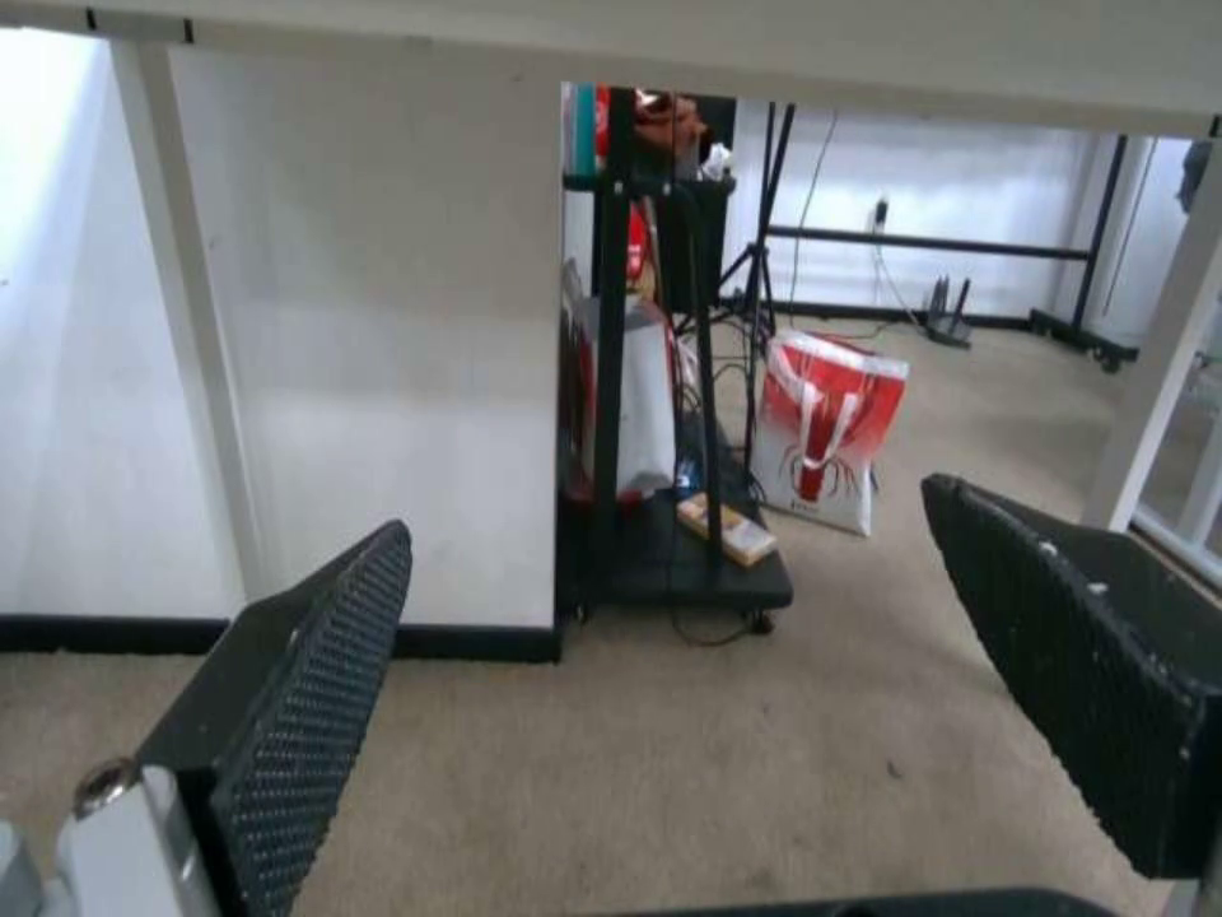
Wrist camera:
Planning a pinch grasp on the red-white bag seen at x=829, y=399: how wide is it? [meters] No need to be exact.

0.26 m

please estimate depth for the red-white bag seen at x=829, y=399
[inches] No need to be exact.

52 in

